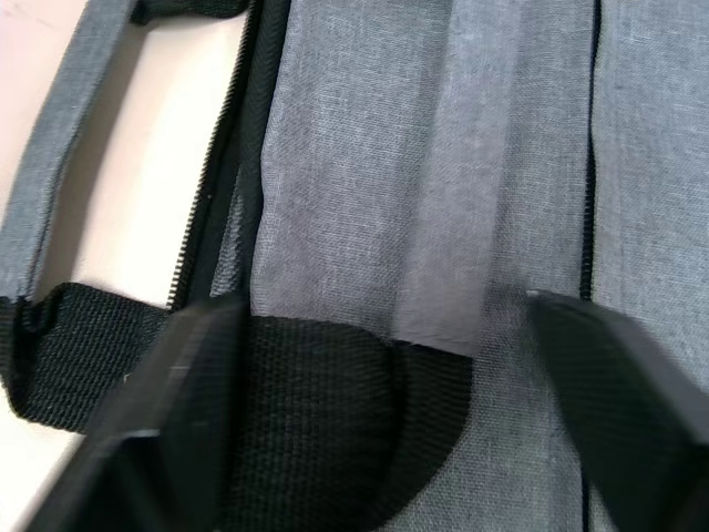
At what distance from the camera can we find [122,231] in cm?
10.7

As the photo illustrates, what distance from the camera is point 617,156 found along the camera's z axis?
0.366ft

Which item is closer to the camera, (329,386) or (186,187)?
(329,386)

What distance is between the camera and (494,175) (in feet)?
0.34

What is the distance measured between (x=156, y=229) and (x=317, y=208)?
41 millimetres

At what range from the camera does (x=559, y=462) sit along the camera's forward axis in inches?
3.71

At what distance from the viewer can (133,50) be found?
0.12 meters

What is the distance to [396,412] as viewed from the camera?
8.3 cm

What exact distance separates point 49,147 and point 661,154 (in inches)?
6.15

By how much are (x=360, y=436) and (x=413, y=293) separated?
0.03 m

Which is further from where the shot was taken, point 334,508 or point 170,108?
point 170,108

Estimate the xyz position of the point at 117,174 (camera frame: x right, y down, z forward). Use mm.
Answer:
(-61, -23, 110)

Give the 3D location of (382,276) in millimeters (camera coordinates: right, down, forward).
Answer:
(6, 3, 100)

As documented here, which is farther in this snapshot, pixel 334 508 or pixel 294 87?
pixel 294 87

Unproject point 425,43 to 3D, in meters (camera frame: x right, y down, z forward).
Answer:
(0.019, -0.060, 0.117)

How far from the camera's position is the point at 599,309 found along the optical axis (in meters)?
0.08

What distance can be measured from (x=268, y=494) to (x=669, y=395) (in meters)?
0.07

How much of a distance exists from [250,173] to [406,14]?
62 millimetres

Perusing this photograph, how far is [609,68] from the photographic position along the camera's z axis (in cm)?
11.8

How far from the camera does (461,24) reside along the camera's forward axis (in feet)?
0.37

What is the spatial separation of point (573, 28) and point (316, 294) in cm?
10.3
